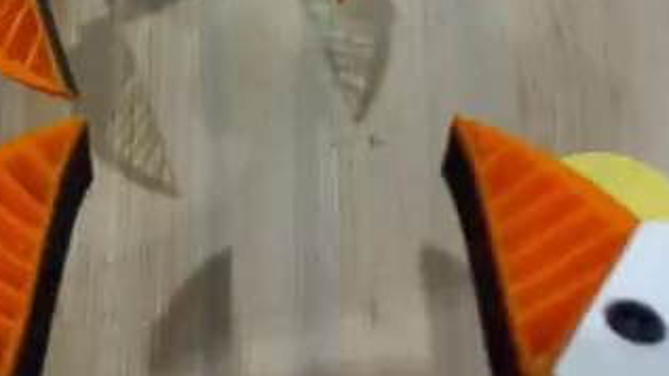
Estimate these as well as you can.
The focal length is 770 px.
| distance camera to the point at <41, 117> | 16.3 inches |
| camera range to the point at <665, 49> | 16.0 inches |
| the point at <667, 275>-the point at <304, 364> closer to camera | the point at <667, 275> |
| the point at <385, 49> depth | 16.2 inches |
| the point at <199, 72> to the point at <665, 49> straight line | 9.4 inches |
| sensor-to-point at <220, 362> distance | 15.4 inches |
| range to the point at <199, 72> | 16.3 inches |
